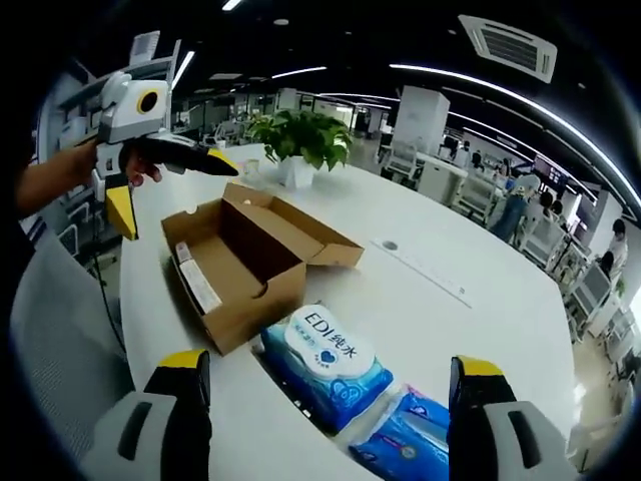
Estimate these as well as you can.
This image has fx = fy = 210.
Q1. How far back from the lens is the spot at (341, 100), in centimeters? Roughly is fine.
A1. Looks like 523 cm.

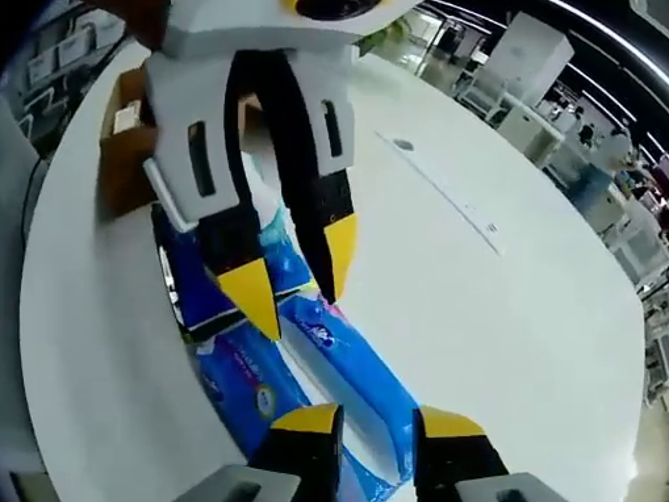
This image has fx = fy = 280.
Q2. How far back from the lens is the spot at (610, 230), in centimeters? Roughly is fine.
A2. Looks like 166 cm.

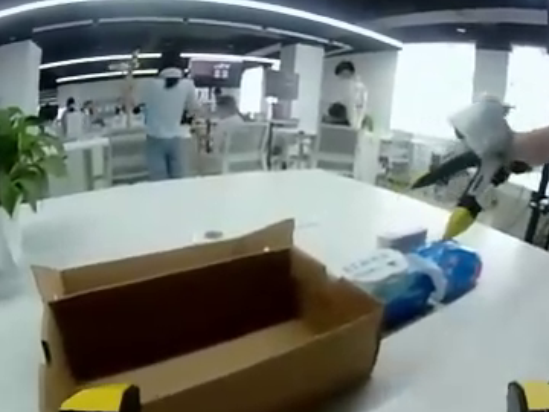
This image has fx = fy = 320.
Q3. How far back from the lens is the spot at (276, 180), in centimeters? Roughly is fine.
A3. Looks like 117 cm.

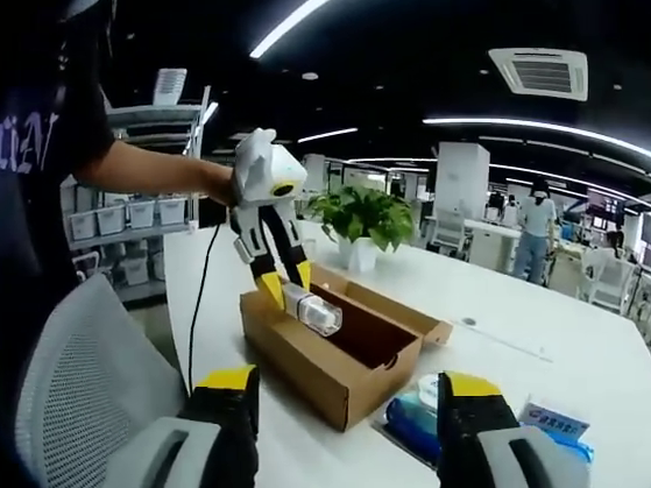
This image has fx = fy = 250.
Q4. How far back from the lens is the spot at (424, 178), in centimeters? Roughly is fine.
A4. Looks like 542 cm.

